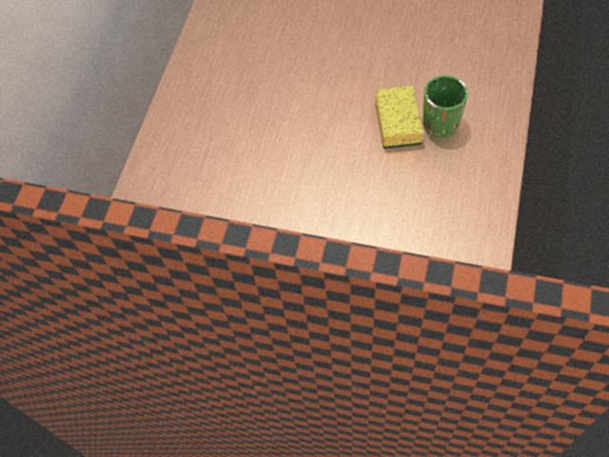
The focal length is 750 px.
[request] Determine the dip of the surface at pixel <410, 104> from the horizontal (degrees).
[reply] roughly 1°
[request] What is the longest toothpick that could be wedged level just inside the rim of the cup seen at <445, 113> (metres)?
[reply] roughly 0.055 meters
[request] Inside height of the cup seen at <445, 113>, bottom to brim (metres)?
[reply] roughly 0.065 meters
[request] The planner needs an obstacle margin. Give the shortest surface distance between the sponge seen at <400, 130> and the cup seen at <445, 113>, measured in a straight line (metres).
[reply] roughly 0.005 meters
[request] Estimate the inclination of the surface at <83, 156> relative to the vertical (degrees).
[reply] roughly 0°
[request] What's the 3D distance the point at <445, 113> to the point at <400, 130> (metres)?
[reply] roughly 0.070 meters
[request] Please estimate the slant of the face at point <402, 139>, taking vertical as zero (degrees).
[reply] roughly 1°
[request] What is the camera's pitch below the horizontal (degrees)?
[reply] roughly 61°
